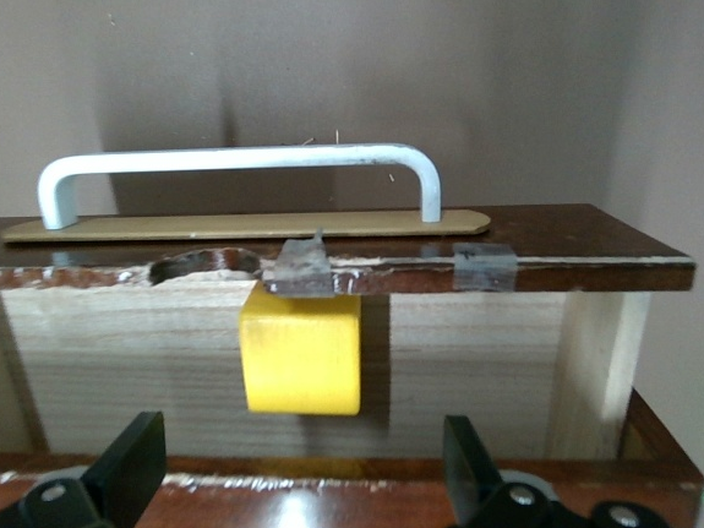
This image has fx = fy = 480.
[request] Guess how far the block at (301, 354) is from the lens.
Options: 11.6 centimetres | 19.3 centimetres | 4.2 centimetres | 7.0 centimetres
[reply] 19.3 centimetres
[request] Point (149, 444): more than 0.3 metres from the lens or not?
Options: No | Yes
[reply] No
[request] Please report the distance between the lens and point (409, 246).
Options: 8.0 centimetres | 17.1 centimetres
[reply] 17.1 centimetres
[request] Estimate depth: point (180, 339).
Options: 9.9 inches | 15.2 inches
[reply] 9.9 inches
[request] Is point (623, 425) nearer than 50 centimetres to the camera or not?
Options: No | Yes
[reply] Yes
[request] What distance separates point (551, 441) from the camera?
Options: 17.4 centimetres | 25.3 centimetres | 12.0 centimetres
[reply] 25.3 centimetres
